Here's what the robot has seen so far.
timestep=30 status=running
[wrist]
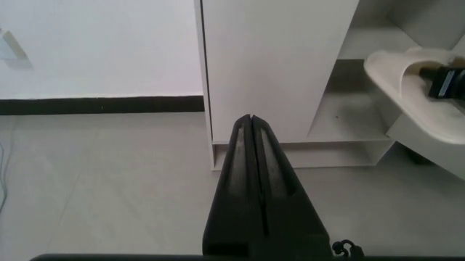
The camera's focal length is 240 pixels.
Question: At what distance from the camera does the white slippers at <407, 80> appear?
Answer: Approx. 0.323 m.

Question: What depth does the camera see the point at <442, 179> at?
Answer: Approx. 0.640 m.

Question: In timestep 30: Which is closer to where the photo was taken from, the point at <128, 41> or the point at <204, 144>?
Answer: The point at <128, 41>.

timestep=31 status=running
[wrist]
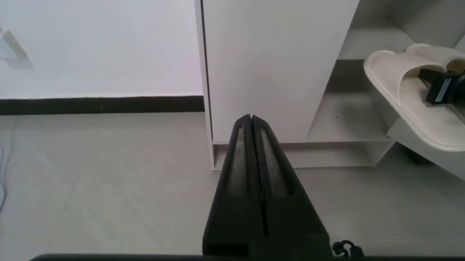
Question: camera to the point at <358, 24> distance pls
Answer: Approx. 0.517 m.

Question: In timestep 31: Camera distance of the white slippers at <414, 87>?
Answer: Approx. 0.318 m.

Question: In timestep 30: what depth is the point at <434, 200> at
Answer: Approx. 0.604 m.

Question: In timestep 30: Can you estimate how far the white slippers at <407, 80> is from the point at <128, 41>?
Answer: Approx. 0.573 m.

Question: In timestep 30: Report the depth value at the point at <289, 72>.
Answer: Approx. 0.397 m.

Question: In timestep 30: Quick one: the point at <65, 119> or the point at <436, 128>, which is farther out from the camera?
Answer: The point at <65, 119>.

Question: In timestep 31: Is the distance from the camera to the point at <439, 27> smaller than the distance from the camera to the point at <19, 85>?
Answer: Yes.

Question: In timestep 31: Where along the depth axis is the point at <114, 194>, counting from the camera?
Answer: Approx. 0.579 m.

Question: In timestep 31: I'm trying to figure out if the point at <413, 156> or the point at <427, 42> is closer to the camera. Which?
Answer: The point at <427, 42>.

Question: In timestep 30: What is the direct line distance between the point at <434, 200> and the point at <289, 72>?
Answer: Approx. 0.549 m.

